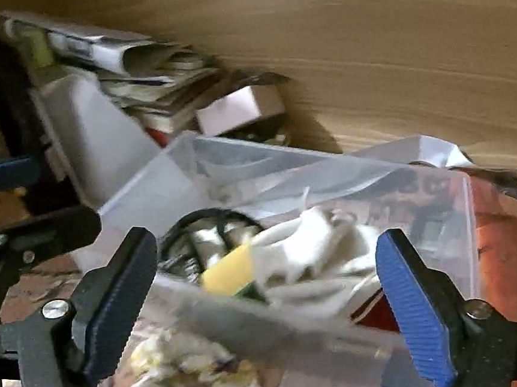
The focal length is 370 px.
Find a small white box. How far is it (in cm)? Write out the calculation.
Position in the image: (259, 101)
Endpoints: (198, 122), (279, 94)
Span in pixels = sqrt((279 - 198)^2 + (122 - 94)^2) = 86 px
Real span: about 9.6 cm
Depth = focal length * real span / span in pixels = 370 * 9.6 / 86 = 41.3 cm
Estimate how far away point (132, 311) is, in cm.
8.9
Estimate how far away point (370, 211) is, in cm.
33.9
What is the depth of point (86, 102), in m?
0.364
